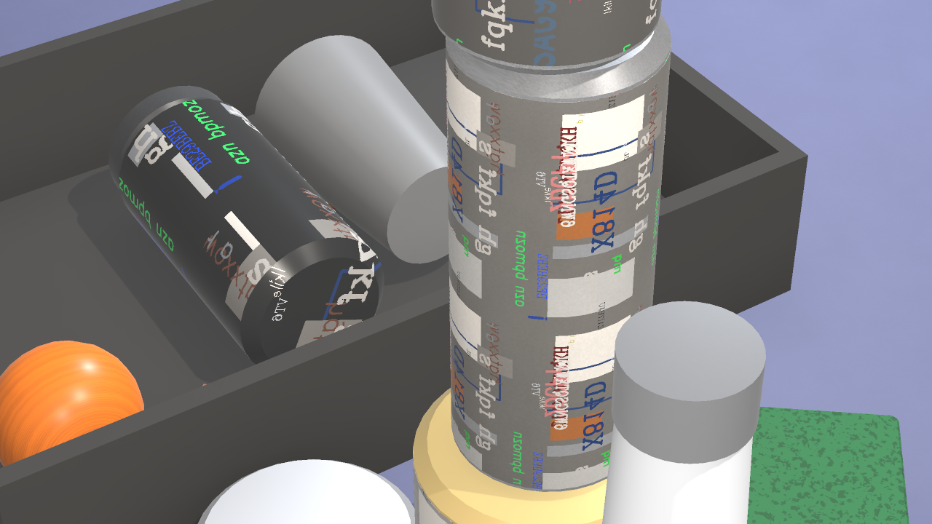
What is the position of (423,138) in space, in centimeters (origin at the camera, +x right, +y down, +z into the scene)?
(-1.9, -5.4, 84.1)

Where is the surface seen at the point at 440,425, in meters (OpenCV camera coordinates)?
(-0.007, 0.046, 0.535)

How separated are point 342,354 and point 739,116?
0.23 metres

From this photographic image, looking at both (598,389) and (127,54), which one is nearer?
(598,389)

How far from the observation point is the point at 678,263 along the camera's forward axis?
808 millimetres

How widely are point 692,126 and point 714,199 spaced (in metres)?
0.08

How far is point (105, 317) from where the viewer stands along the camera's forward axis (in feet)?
2.78

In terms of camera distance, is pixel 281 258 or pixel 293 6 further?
pixel 293 6

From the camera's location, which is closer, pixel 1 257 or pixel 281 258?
pixel 281 258

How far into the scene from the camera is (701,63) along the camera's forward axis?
100.9 cm

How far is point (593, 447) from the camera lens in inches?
19.76

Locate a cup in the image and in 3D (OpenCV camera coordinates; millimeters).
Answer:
(361, 143), at (-46, -52, 843)

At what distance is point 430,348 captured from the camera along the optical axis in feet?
2.46

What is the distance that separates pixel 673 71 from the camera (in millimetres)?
869

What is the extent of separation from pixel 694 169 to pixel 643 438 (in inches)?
20.13

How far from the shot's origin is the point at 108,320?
2.775ft

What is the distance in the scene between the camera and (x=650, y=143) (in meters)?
0.45

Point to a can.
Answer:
(548, 255)

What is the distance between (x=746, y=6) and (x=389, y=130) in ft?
0.96
